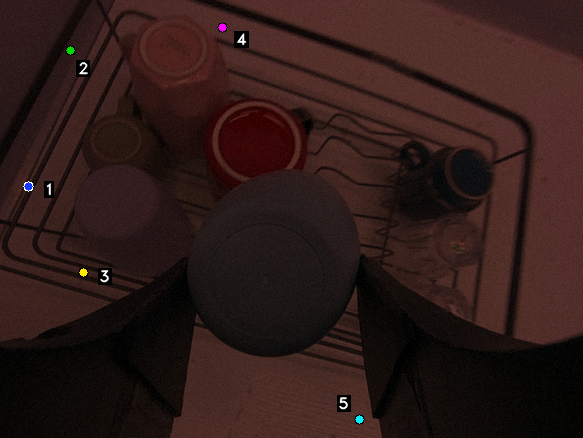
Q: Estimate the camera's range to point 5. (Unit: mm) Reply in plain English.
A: Depth: 349 millimetres.
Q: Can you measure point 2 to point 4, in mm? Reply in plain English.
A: Close to 168 millimetres.
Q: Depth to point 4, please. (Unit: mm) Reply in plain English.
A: Maybe 418 millimetres.
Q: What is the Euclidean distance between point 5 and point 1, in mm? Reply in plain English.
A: Roughly 401 millimetres.
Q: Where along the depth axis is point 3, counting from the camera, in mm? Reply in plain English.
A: 335 millimetres.
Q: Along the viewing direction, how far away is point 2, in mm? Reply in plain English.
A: 385 millimetres, roughly.
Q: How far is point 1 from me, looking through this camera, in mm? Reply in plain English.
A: Maybe 346 millimetres.
